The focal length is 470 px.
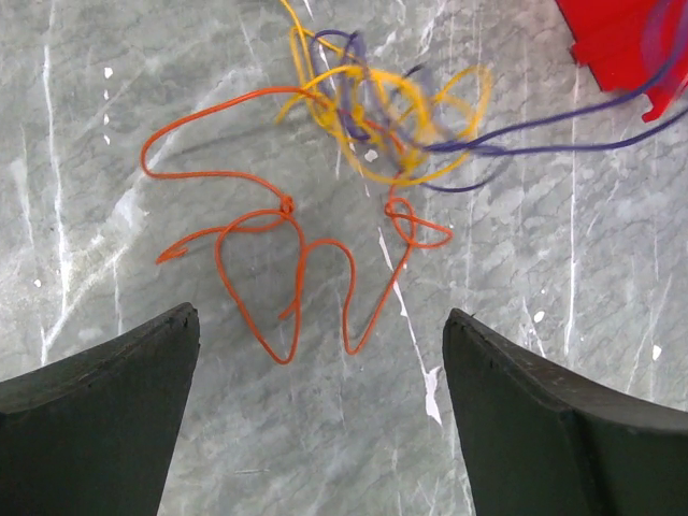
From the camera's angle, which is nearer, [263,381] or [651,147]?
[263,381]

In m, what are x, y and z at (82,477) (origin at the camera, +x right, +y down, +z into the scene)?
(-0.047, 0.039, 0.082)

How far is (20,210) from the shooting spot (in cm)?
18.9

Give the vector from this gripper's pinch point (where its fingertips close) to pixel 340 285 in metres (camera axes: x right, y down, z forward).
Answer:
(0.006, -0.004, 0.089)

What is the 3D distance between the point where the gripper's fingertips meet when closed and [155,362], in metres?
0.05

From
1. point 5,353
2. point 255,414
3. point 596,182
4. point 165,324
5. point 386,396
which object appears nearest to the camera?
point 165,324

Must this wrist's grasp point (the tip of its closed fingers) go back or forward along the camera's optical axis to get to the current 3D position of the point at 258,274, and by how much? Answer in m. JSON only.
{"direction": "forward", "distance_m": 0.074}

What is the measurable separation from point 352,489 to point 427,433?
0.05 m

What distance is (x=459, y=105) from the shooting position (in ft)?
0.87

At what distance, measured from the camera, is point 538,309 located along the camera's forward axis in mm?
282

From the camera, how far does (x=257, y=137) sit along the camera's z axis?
22.4cm

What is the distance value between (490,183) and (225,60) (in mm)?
159

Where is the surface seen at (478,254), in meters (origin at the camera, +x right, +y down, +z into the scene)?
(0.078, -0.002, 0.268)

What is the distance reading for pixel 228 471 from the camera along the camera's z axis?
8.55 inches

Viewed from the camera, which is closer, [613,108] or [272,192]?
[272,192]

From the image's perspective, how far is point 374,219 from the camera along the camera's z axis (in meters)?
0.24

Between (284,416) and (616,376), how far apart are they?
223mm

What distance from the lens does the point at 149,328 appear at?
0.12m

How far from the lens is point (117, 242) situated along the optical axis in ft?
0.66

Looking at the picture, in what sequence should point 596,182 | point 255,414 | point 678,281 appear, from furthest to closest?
point 678,281, point 596,182, point 255,414

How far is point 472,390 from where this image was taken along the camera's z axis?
0.12 m

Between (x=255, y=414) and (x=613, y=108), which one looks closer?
(x=255, y=414)

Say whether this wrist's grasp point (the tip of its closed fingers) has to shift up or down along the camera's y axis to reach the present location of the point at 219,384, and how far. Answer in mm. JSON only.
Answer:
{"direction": "down", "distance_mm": 41}

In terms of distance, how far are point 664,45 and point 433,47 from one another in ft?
0.41

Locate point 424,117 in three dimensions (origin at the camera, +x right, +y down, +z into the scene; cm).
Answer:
(4.4, -7.7, 25.6)

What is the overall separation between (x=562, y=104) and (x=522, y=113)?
0.03 meters

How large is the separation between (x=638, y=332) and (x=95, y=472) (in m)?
0.33
